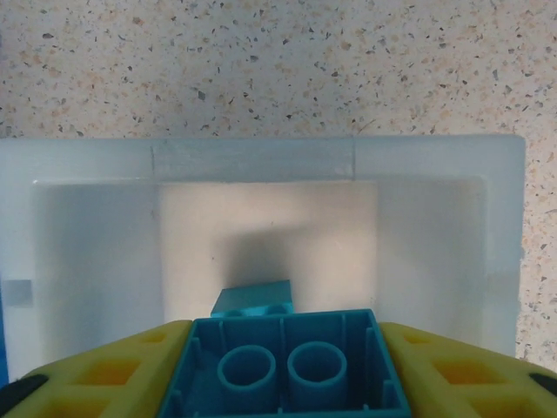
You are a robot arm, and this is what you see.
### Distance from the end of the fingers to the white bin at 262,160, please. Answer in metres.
0.049 metres

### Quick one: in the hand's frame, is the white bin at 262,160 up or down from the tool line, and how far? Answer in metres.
up: 0.049 metres

